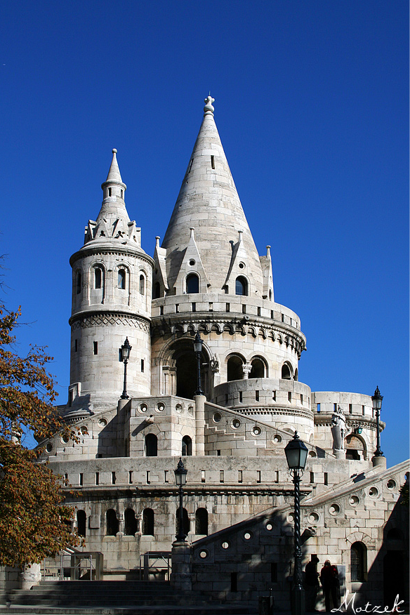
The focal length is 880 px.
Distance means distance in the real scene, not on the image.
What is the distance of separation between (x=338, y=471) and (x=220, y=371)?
9488mm

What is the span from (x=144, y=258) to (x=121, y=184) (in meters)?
4.25

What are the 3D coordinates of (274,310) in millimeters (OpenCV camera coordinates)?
(3119, 142, 39724)

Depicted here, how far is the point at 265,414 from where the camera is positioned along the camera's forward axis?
110ft

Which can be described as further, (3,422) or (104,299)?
(104,299)

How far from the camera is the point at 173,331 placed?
38157 mm

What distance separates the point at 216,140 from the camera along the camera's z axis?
149ft

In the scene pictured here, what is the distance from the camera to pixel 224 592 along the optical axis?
2327 cm

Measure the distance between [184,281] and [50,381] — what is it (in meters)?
20.5

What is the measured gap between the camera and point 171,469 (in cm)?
2843

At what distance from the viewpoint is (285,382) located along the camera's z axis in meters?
34.6

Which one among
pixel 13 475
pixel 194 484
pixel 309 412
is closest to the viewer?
pixel 13 475

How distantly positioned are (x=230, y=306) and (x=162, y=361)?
150 inches

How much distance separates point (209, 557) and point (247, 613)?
333cm

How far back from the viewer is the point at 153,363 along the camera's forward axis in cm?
3810

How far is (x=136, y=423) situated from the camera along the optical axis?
31.0 meters

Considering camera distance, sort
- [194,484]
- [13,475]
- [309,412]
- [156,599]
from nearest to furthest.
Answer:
[13,475]
[156,599]
[194,484]
[309,412]

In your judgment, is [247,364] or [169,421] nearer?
[169,421]

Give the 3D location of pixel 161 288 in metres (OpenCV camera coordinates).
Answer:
(-2.01, -0.87, 41.03)

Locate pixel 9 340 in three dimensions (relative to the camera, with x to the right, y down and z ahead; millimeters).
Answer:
(-4284, 715, 19292)

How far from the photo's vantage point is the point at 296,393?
3483cm

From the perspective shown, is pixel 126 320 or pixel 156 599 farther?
pixel 126 320

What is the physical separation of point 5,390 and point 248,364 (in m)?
20.2
